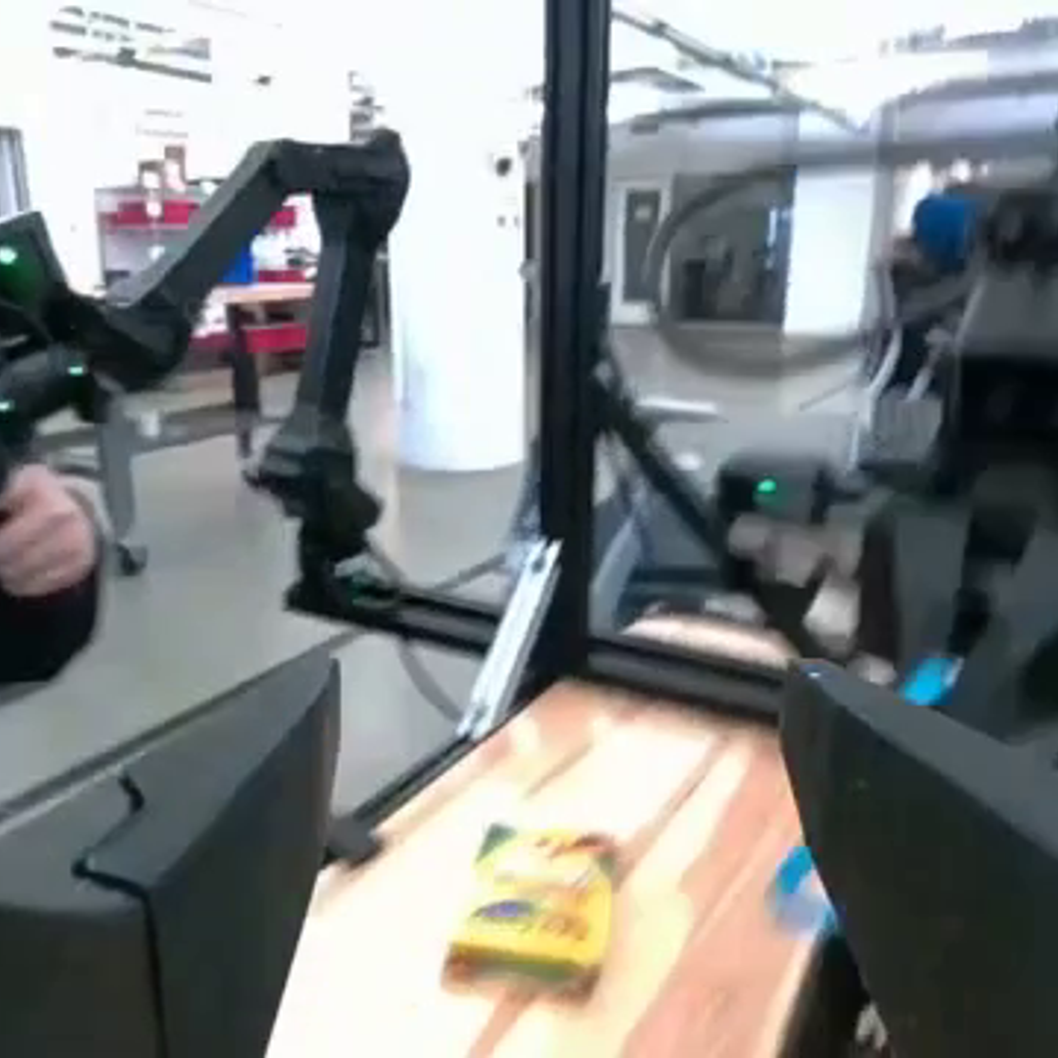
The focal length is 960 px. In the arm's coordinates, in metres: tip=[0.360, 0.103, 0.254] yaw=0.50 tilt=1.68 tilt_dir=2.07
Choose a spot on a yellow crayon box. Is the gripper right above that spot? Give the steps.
Yellow crayon box: pixel (539, 924)
Where the gripper would land: below the picture
Gap right in the picture ≈ 0.024 m
Gap up in the picture ≈ 0.290 m
Picture right, in the arm's axes = (cos(yaw), sin(yaw)) = (cos(0.50), sin(0.50)) = (0.878, 0.479)
Picture up, in the arm's axes = (-sin(yaw), cos(yaw)) = (-0.479, 0.878)
Move = gap right × picture right + gap up × picture up = 0.024 × (0.878, 0.479) + 0.290 × (-0.479, 0.878) = (-0.118, 0.266) m
Target = tip + move = (0.360, 0.103) + (-0.118, 0.266) = (0.242, 0.369) m
Length of the move = √((-0.118)² + 0.266²) = 0.291 m
Lined up (within 0.02 m)? 0.291 ≥ 0.02, so no
